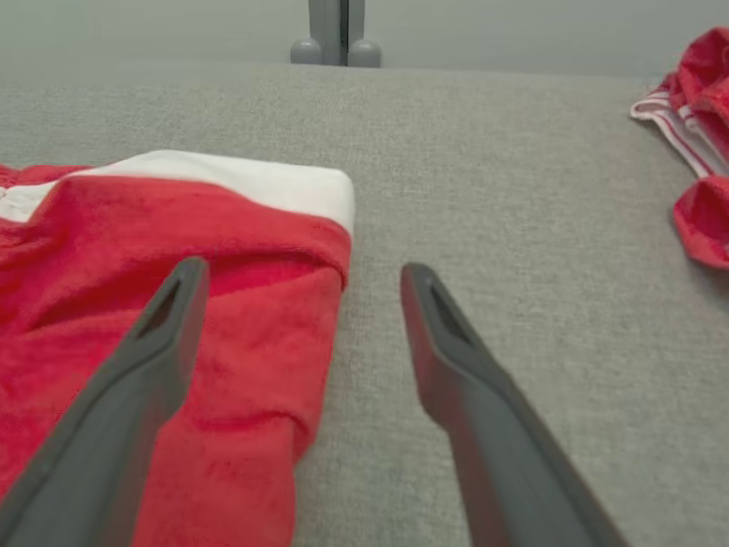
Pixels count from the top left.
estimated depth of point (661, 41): 20.7 in.
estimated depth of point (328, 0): 20.8 in.
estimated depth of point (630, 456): 5.8 in.
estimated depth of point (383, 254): 7.5 in.
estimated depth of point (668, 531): 5.4 in.
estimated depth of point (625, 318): 7.0 in.
